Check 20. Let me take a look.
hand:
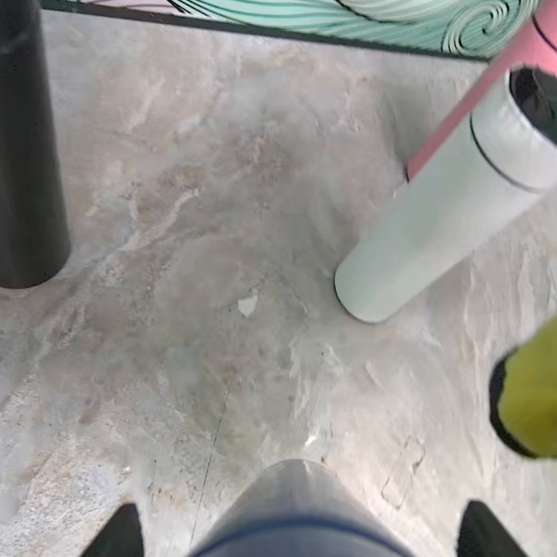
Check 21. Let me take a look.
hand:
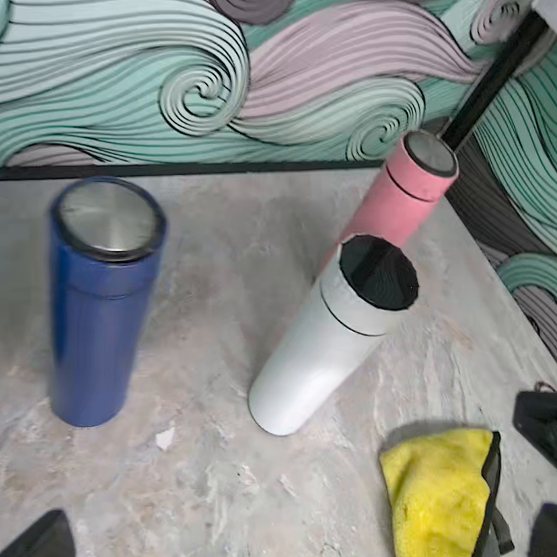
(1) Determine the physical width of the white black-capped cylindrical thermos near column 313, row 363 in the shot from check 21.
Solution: 5.9 centimetres
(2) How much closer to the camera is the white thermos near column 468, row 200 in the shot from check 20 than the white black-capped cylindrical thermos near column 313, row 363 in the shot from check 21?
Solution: 7.8 centimetres
